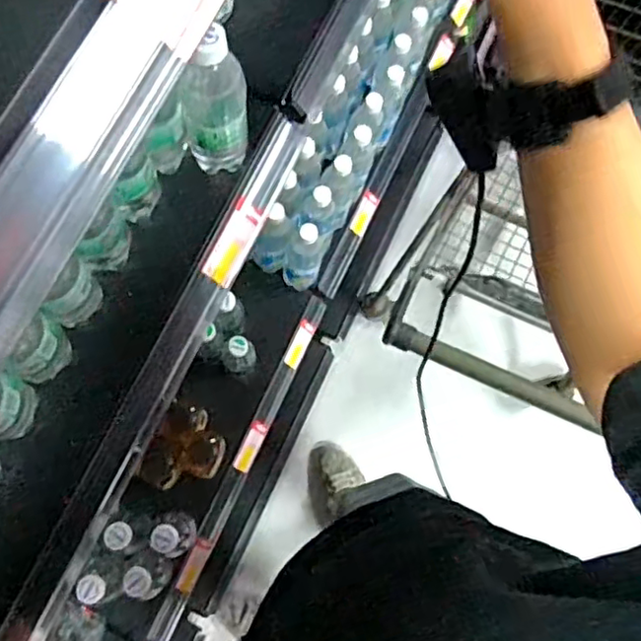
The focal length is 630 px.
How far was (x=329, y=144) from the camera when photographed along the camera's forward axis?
116.1 cm

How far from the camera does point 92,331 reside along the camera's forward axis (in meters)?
0.61

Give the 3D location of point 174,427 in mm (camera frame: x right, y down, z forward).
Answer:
(-238, 171, 993)

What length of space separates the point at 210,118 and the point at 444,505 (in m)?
0.41

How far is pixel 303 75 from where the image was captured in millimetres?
753

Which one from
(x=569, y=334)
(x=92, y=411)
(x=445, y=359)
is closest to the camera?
(x=569, y=334)

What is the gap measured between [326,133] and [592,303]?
2.713 ft

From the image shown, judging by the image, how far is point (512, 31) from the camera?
0.34 m

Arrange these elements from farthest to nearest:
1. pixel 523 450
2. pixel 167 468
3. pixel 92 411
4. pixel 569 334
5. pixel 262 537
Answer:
pixel 262 537
pixel 523 450
pixel 167 468
pixel 92 411
pixel 569 334

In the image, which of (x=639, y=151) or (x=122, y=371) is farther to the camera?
(x=122, y=371)

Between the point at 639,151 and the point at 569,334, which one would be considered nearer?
the point at 639,151

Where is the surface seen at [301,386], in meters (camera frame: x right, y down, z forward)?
(-0.051, 0.153, 1.484)

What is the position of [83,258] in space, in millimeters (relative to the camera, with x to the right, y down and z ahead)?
(-205, -53, 521)

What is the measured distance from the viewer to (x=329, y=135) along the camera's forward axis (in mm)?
1156

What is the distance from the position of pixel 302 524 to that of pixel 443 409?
0.43 metres

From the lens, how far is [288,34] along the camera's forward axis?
0.74m

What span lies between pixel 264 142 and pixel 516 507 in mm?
946

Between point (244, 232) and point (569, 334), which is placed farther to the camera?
point (244, 232)

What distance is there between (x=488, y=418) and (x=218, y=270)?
869 millimetres

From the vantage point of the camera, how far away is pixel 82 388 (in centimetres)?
60.6

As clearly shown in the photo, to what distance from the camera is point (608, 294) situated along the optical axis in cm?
39.4

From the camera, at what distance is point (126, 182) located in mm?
541

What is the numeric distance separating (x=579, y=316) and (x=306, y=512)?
1.18 meters
